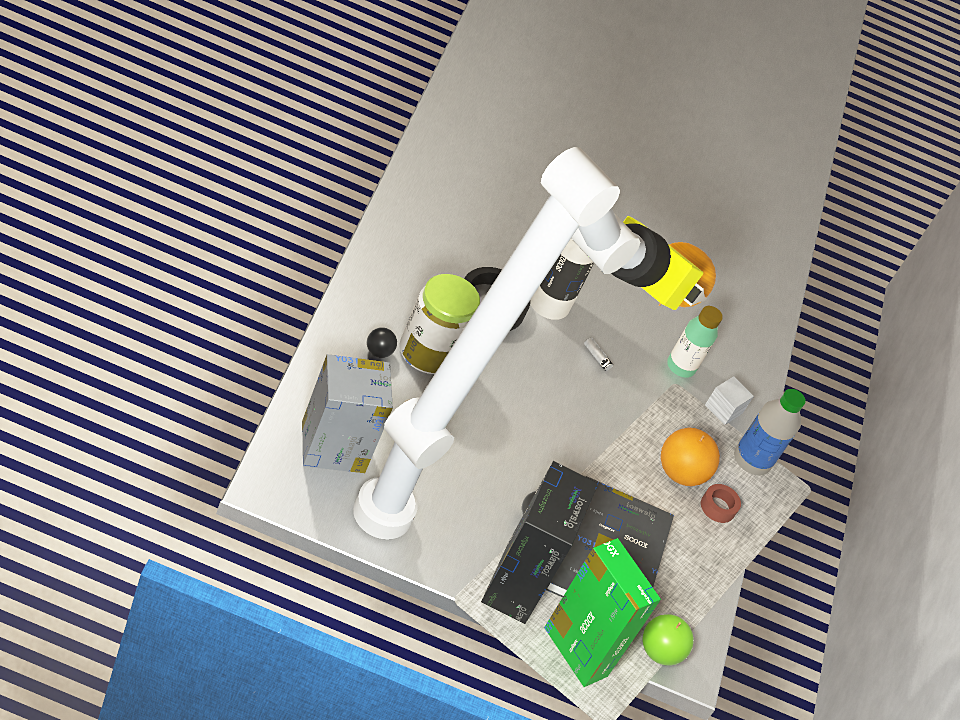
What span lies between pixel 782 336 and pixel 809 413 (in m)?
0.851

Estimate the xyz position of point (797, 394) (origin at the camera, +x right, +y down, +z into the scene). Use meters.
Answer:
(0.413, 0.045, 2.371)

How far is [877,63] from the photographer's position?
4265mm

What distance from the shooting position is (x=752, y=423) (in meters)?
2.418

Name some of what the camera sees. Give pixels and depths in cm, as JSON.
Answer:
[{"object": "ball", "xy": [381, 342], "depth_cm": 235.0}, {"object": "cube", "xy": [729, 400], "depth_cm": 246.4}]

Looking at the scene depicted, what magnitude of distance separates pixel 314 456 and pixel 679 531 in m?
0.486

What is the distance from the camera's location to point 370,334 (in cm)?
236.2

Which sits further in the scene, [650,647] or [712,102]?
[712,102]

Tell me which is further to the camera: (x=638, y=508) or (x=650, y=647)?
(x=638, y=508)

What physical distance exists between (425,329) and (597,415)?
0.895 ft

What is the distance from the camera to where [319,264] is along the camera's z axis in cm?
332.2

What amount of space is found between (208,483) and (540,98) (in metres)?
0.813

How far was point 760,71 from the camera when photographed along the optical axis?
3033mm

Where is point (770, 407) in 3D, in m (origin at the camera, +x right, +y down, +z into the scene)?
(0.380, 0.062, 2.384)

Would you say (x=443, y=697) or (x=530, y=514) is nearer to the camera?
(x=443, y=697)

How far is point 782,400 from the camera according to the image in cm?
236.6

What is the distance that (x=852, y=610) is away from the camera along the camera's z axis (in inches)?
119.64

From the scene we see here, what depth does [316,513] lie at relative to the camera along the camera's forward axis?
2.191 meters
